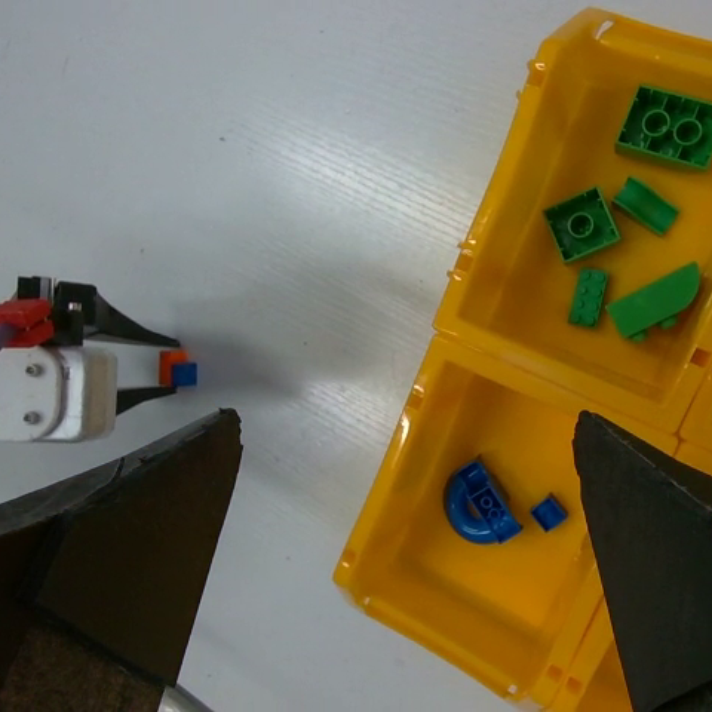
- the small blue brick at (548, 512) side-to-side offset relative to the gripper: right 7.5cm
- fingertips → the yellow-orange plastic divided tray at (513, 611): 24.8cm
- end effector lateral offset to the small green plastic brick at (669, 126): right 12.8cm
- the small green plastic brick at (669, 126) forward distance from tips along the gripper's pointing direction: 19.7cm
- fingertip advance needed to reach the small blue brick at (548, 512): 6.2cm
